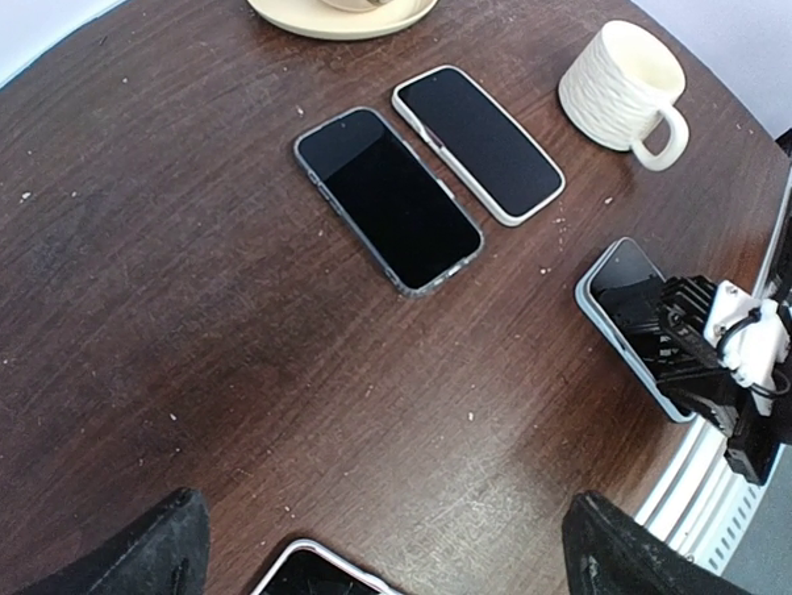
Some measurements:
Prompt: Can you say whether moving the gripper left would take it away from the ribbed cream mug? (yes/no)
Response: Yes

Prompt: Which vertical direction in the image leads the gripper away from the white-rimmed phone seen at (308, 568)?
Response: Up

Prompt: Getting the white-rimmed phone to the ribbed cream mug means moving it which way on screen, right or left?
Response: Right

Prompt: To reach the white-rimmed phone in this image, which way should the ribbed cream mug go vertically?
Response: Down

